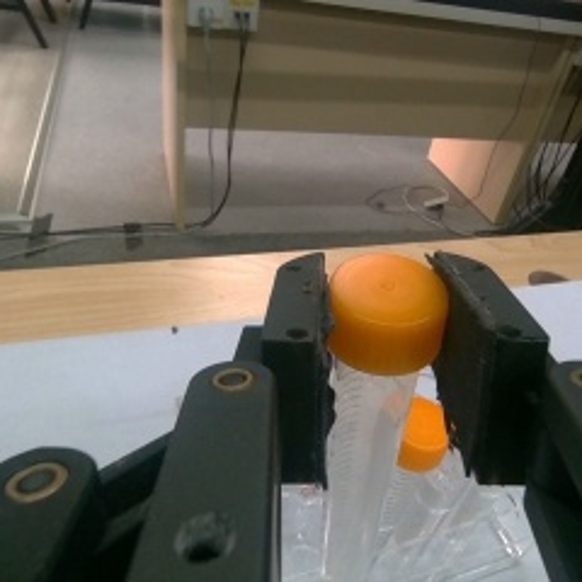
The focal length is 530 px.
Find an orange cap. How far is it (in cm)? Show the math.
Position in the image: (386, 292)
Endpoints: (335, 315), (444, 315)
Size in pixels = 444 - 335 = 109 px
Actual size ≈ 2.0 cm
Depth = focal length × actual size / size in pixels = 530 × 2.0 / 109 = 9.7 cm
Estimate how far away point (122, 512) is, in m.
0.065
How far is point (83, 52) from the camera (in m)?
2.785
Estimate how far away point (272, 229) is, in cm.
171.0
